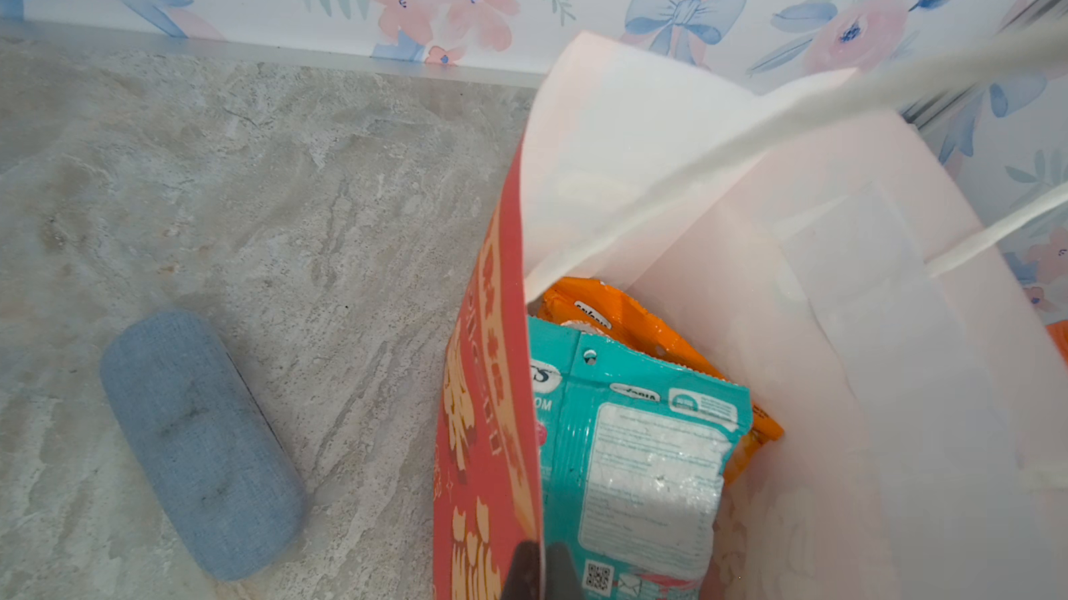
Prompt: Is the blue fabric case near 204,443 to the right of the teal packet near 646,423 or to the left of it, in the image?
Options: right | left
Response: left

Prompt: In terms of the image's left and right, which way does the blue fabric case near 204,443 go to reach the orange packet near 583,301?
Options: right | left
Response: right

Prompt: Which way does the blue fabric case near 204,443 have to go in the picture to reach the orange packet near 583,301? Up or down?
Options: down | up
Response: up

